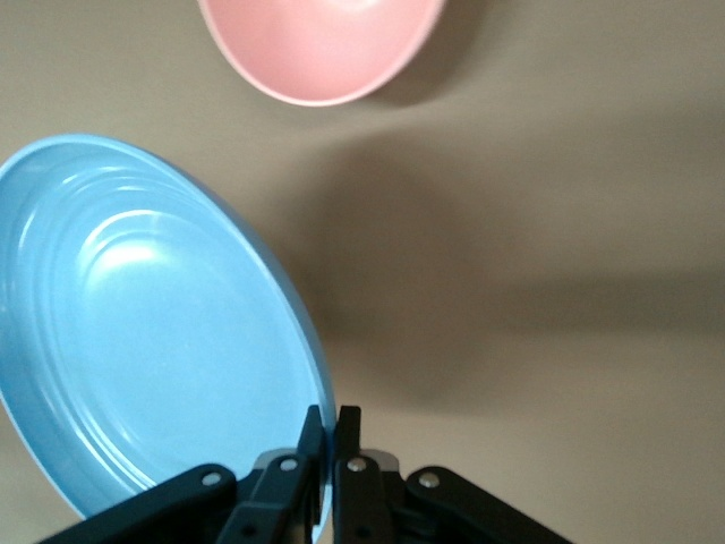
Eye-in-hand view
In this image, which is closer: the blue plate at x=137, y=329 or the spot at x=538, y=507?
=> The blue plate at x=137, y=329.
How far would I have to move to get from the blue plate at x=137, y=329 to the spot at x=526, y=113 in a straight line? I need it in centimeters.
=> Approximately 22.7 centimeters.
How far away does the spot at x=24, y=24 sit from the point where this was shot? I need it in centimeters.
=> Approximately 34.7 centimeters.
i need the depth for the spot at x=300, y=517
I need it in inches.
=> Approximately 4.1 inches.
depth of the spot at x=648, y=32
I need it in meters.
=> Approximately 0.206 meters.
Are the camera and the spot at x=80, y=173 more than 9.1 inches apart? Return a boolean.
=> False
